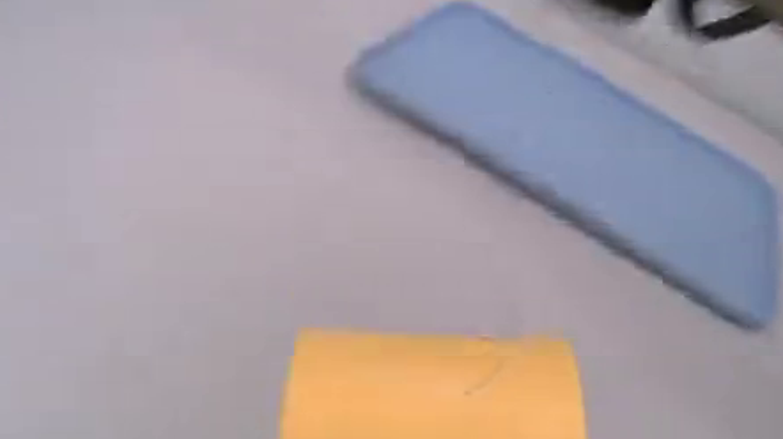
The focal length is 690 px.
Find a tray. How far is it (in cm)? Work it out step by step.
Pixel: (567, 142)
Endpoints: (398, 33), (778, 266)
Span in the image = √((778 − 398)² + (266 − 33)²) = 446 px
True span ≈ 40.7 cm
Depth = focal length × true span ÷ span in the image = 690 × 40.7 ÷ 446 = 63.0 cm
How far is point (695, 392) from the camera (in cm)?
45.3
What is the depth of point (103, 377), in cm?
29.8
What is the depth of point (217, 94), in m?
0.481
